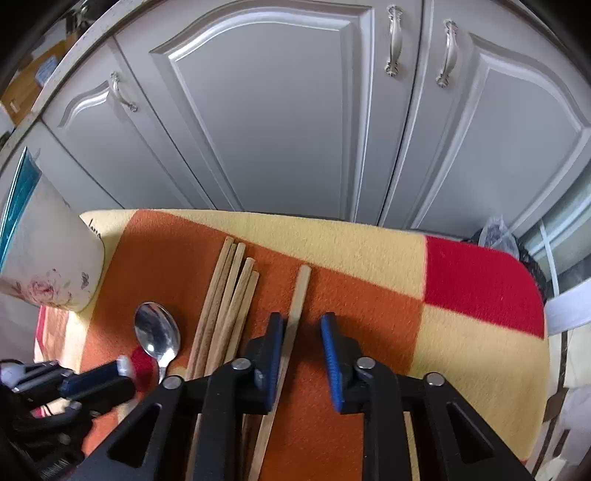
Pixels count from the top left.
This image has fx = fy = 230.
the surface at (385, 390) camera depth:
2.4 inches
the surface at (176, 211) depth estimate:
6.9 inches
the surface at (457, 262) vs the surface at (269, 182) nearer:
the surface at (457, 262)
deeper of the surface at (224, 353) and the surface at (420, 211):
the surface at (420, 211)
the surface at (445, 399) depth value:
2.1 inches
